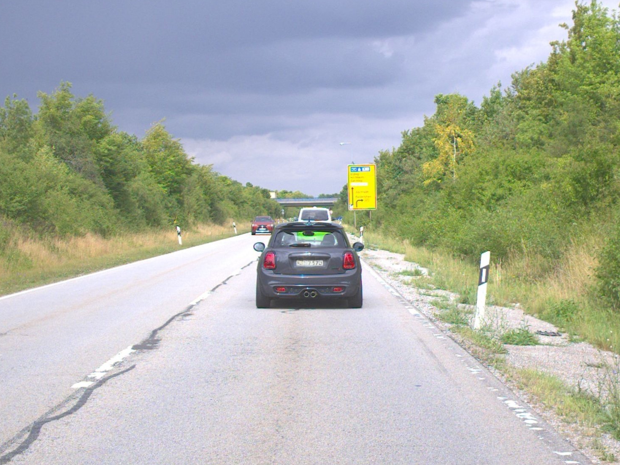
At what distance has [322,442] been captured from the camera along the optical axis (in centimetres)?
964

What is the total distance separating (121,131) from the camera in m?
78.5

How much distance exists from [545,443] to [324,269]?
12677 mm

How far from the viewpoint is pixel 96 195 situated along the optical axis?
7130 cm

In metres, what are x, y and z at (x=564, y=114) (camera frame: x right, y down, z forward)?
(9.18, -4.25, 52.11)

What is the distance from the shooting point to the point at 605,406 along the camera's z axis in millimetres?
11311

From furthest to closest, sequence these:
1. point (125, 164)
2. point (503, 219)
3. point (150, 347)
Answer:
point (125, 164)
point (503, 219)
point (150, 347)

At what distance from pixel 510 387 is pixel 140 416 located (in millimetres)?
3586

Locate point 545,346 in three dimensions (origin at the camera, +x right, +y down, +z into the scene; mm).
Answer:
(2906, 1397, 17812)

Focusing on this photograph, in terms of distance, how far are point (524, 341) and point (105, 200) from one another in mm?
54316

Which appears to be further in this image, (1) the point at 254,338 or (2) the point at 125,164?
(2) the point at 125,164

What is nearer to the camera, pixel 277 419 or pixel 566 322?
pixel 277 419

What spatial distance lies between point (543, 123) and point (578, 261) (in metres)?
20.4

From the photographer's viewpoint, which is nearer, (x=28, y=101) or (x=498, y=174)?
(x=498, y=174)

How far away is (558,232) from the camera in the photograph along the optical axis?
1246 inches

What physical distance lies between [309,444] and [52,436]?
1.79 m

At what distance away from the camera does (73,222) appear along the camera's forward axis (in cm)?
5684

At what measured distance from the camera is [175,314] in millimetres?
22109

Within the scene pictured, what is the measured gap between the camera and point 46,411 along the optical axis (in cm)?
1118

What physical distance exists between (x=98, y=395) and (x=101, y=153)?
63.3 m

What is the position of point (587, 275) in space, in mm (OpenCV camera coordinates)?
(5508, 847, 28695)

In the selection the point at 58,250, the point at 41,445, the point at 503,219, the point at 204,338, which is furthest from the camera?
the point at 58,250

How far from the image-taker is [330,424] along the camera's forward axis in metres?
10.5
